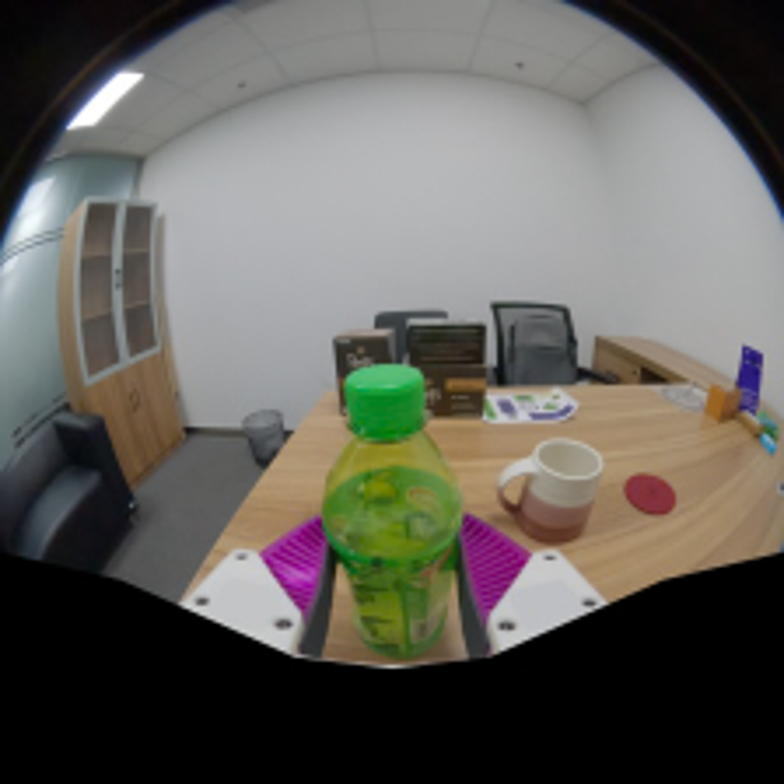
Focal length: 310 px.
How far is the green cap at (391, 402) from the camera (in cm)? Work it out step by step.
Real size ~ 2.4 cm
Opposite edges: (348, 402), (425, 402)
Apparent size = 425 - 348 = 77 px
Depth = focal length * real size / apparent size = 310 * 2.4 / 77 = 9.7 cm
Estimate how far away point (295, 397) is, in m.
1.877
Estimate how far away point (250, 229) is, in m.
1.542
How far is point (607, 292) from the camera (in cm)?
148.6
